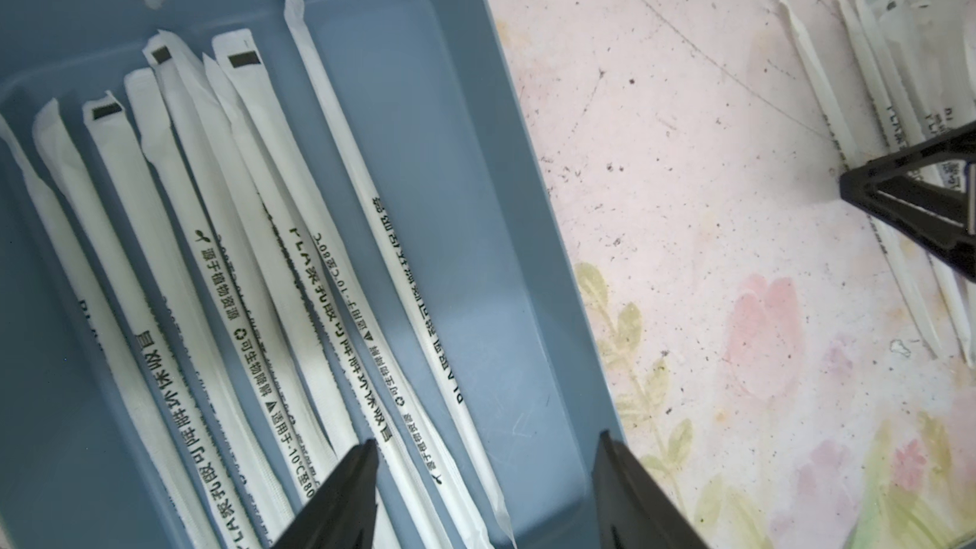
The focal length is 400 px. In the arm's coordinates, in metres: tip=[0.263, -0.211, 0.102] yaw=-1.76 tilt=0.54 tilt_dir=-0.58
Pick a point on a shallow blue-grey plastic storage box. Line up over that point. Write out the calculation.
Shallow blue-grey plastic storage box: at (37, 26)
Where the gripper would land: (449, 372)
Error right in the image: about -0.136 m
Error up in the image: about 0.118 m
Image right, in the arm's axes = (cos(yaw), sin(yaw)) = (cos(-1.76), sin(-1.76)) = (-0.188, -0.982)
Image up, in the arm's axes = (-sin(yaw), cos(yaw)) = (0.982, -0.188)
Move = error right * image right + error up * image up = -0.136 * (-0.188, -0.982) + 0.118 * (0.982, -0.188) = (0.141, 0.111) m
Goal = tip + move = (0.263, -0.211) + (0.141, 0.111) = (0.404, -0.100) m
Length of the move = sqrt(0.141^2 + 0.111^2) = 0.179 m
Lined up before the move (within 0.02 m)? 0.179 >= 0.02, so no
